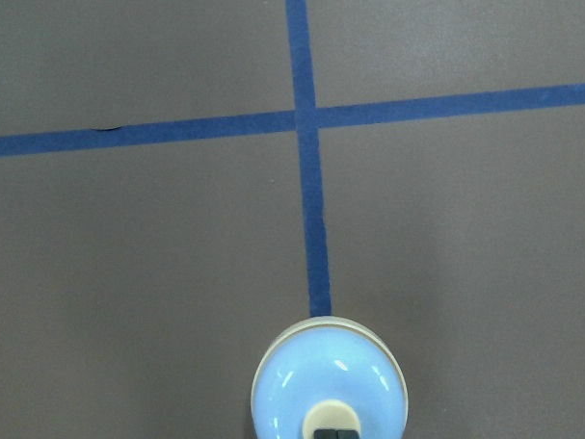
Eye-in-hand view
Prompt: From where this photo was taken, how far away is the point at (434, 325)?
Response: Maybe 201 millimeters.

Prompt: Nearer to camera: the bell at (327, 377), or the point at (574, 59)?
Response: Closer: the bell at (327, 377)

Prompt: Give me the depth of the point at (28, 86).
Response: I'd say 221 millimeters.

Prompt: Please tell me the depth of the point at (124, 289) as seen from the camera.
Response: About 212 millimeters from the camera.

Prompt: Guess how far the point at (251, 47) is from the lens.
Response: 215 millimeters or so.

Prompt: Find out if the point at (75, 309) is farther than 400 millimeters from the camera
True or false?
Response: False

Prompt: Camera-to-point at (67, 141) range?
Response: 218 millimeters from the camera.

